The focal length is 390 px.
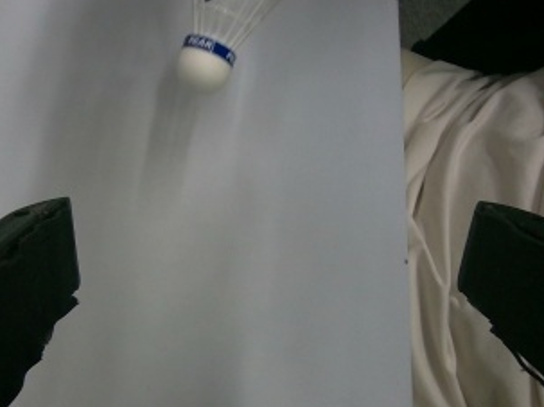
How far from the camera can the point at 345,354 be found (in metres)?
0.23

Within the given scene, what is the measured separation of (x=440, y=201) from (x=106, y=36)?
26.4cm

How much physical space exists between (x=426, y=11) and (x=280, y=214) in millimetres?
1142

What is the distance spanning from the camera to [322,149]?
26.5 centimetres

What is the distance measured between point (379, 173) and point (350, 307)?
0.296ft

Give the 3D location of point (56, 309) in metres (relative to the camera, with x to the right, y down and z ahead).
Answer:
(-0.045, 0.022, 0.076)

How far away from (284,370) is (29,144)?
8.34 inches

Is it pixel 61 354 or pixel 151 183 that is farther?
pixel 151 183

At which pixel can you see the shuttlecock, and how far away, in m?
(209, 45), 0.169 m

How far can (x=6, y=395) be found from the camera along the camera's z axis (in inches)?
2.41

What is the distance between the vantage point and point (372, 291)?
244mm

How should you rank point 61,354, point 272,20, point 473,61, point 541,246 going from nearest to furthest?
1. point 541,246
2. point 61,354
3. point 272,20
4. point 473,61

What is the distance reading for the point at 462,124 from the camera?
309 mm

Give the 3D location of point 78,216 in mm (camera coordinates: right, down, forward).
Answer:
(-120, 8, 229)

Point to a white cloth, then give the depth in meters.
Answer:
(498,146), 0.285 meters

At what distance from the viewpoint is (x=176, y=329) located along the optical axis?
220 millimetres

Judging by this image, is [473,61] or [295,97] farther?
[473,61]

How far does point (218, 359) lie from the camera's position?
21.9 centimetres

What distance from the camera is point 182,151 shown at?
251 mm
